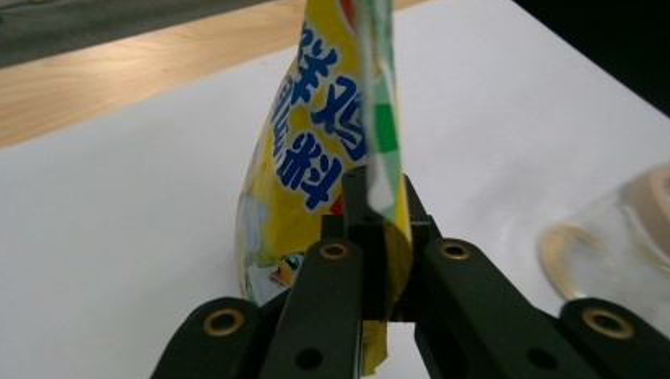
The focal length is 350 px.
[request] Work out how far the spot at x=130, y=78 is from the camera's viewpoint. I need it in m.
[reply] Around 0.287 m.
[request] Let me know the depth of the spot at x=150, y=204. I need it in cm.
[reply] Around 22.4 cm.
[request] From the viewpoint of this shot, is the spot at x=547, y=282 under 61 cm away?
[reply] Yes.
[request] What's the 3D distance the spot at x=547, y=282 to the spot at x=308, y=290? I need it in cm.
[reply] Around 27.8 cm.
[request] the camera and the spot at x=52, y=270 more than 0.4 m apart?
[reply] No.
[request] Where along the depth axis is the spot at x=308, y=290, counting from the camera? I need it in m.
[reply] Around 0.064 m.
